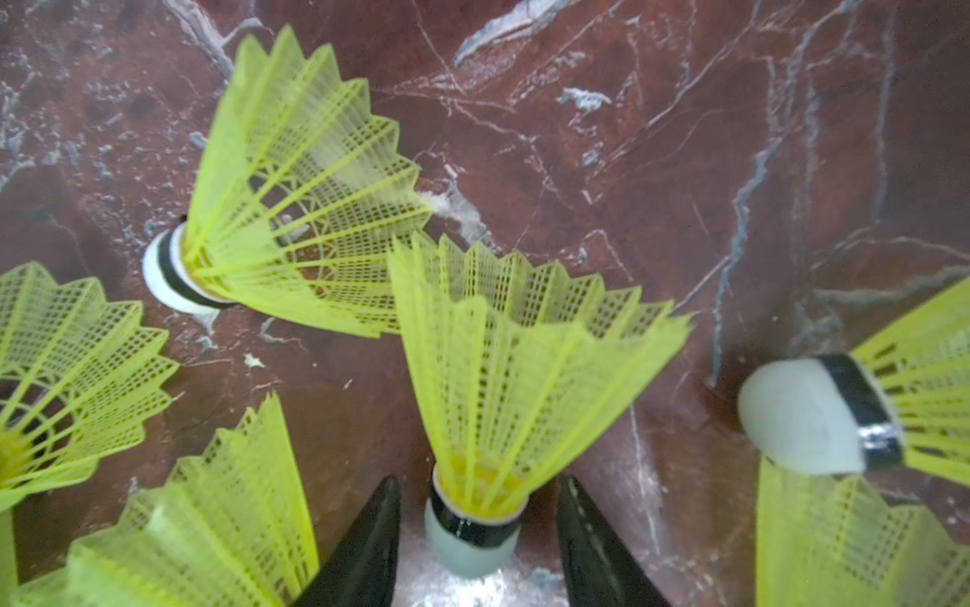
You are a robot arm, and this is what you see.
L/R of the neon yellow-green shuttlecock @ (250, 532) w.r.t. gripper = left
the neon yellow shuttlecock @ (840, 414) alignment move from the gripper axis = 3.2 inches right, 1.3 inches up
